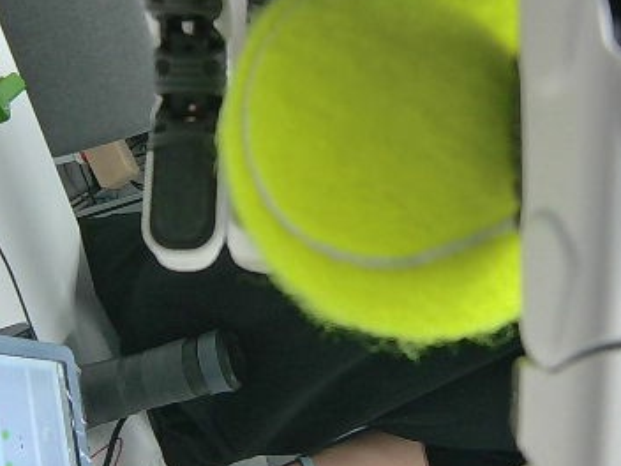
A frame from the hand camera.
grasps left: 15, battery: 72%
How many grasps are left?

15 grasps

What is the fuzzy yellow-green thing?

It is a tennis ball.

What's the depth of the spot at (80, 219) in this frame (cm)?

108.5 centimeters

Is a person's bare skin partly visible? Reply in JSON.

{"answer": true}

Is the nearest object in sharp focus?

No, slightly blurry

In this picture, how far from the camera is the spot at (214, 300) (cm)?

103.3 centimeters

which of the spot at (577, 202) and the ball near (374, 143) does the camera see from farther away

The ball near (374, 143)

